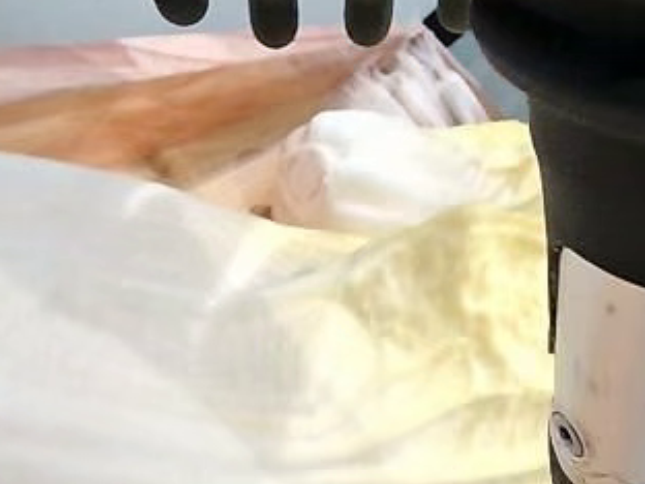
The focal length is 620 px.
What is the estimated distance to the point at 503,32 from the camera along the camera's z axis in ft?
0.20

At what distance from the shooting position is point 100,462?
13.8 cm

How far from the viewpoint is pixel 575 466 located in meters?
0.10

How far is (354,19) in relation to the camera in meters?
0.18

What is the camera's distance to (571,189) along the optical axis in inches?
2.88

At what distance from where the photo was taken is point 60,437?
136 mm

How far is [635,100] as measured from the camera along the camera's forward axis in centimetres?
5.5
